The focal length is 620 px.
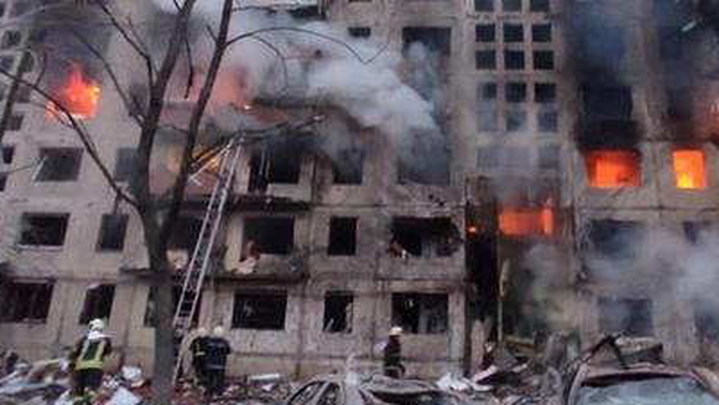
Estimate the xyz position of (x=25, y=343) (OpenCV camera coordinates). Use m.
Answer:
(-12.04, 5.08, 24.48)

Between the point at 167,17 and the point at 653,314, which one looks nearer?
the point at 653,314

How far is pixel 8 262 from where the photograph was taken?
25.3 metres

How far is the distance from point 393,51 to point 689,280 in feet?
49.7

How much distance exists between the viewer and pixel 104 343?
14.7 metres

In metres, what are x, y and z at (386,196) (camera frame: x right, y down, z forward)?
(1.11, -0.26, 24.70)

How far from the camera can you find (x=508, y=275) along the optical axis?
24863 mm

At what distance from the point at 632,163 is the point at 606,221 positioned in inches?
126

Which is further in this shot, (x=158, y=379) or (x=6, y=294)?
(x=6, y=294)

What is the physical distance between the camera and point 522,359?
69.8ft

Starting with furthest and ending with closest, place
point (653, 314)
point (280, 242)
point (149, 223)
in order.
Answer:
point (280, 242)
point (653, 314)
point (149, 223)

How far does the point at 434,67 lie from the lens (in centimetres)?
2701

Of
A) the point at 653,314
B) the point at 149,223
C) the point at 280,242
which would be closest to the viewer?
the point at 149,223

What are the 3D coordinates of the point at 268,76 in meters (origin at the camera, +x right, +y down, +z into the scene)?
(-3.68, -5.19, 25.81)

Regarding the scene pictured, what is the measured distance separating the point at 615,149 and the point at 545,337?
27.0 feet

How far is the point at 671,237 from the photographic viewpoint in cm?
2269

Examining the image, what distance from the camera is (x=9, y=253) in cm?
2554

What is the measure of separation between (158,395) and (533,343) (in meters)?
13.6

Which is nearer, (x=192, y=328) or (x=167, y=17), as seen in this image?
(x=192, y=328)

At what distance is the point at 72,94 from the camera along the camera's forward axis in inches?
1127

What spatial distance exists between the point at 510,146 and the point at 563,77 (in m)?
4.06

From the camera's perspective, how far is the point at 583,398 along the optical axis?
22.3 feet

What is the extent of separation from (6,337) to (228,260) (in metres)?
8.38
